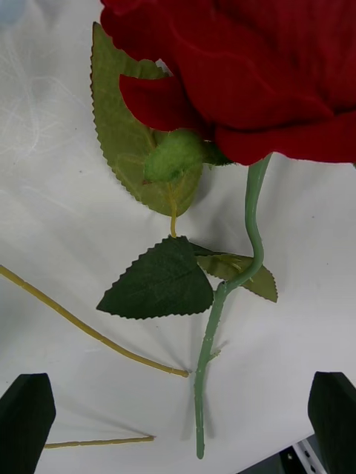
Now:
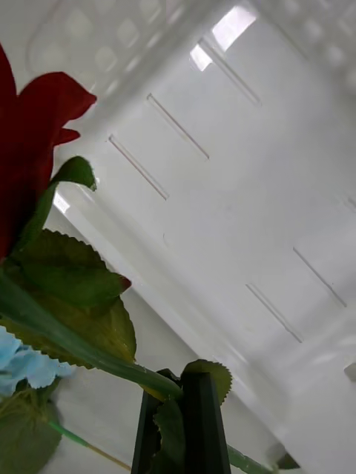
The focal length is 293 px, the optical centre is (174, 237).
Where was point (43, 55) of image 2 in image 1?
out of view
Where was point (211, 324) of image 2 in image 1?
out of view
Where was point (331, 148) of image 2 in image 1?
out of view
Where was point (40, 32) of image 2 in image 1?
out of view
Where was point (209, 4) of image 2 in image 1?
out of view
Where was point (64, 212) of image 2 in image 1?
out of view
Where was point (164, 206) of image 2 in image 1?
out of view
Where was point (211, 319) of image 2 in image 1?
out of view
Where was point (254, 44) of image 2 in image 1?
out of view
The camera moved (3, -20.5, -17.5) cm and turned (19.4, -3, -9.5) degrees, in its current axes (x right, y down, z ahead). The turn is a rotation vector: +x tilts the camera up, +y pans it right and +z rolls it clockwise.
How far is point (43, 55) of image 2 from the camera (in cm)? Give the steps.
Match in image 1: out of view, so can't triangulate
Estimated depth ≈ 18.0 cm
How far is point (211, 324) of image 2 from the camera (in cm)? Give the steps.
Match in image 1: out of view, so can't triangulate
Estimated depth ≈ 26.5 cm
